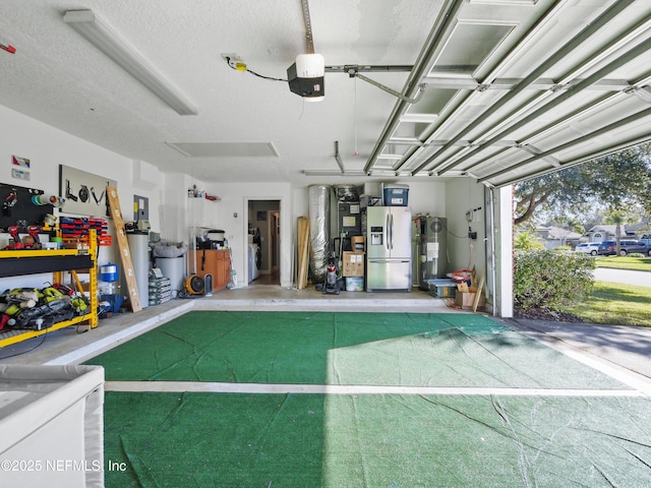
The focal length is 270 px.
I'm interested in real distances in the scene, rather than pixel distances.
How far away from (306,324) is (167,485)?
109 inches

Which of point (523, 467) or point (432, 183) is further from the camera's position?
point (432, 183)

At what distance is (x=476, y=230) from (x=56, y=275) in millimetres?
6821

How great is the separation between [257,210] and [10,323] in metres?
7.29

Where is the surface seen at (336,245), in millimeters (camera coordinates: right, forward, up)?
(278, 7164, -40)

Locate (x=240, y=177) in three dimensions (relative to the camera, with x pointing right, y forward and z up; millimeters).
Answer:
(-2018, 6527, 1583)

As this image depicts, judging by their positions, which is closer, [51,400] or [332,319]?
[51,400]

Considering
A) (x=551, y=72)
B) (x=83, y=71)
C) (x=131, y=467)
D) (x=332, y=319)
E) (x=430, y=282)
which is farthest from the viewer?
(x=430, y=282)

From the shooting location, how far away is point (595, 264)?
186 inches

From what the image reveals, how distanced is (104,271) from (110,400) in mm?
2747

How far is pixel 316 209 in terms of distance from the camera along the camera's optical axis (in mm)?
6957

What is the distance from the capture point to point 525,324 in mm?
4230

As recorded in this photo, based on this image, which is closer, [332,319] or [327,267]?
[332,319]

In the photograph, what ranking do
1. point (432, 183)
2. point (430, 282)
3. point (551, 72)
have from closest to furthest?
point (551, 72)
point (430, 282)
point (432, 183)

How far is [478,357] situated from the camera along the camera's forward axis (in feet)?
10.0

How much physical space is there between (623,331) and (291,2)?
18.6 ft

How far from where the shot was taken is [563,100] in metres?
2.15

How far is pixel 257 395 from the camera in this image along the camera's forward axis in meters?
2.29

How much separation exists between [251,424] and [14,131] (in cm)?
436

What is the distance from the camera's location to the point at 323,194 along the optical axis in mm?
6980

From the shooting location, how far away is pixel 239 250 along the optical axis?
7184mm

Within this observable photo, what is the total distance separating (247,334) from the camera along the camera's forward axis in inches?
147

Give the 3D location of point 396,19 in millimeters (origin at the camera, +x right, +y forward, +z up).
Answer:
(489, 1902, 1553)
